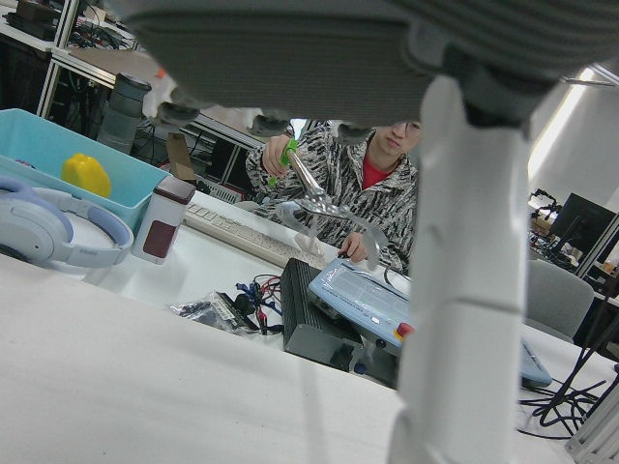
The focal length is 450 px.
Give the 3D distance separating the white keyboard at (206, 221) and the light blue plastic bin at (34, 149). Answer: 13.9 inches
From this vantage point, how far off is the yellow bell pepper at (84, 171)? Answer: 30.4 inches
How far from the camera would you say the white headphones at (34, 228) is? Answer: 20.0 inches
